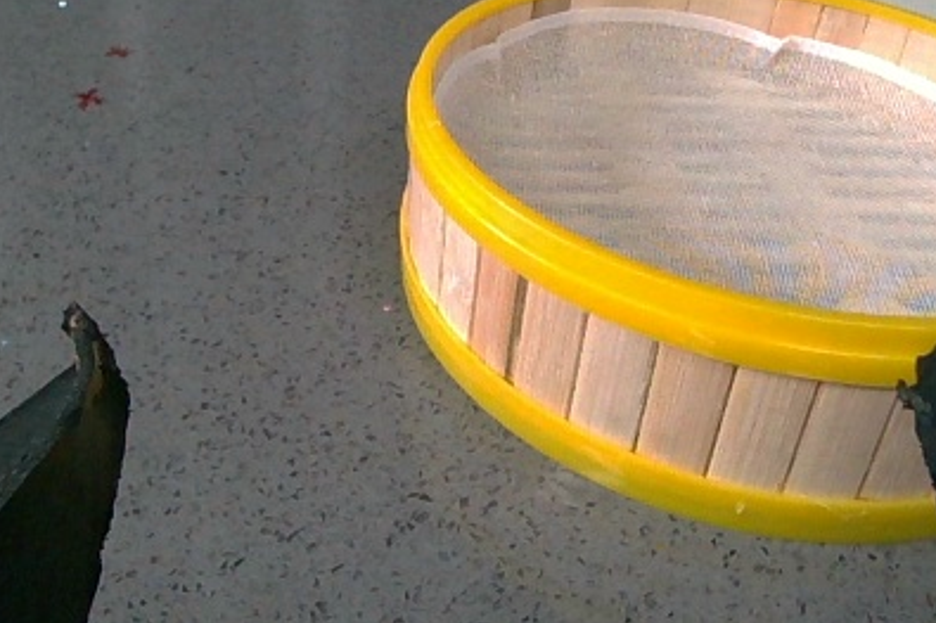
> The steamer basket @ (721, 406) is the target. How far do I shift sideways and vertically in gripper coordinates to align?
right by 5.8 centimeters and down by 8.2 centimeters
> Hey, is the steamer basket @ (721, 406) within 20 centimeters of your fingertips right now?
yes
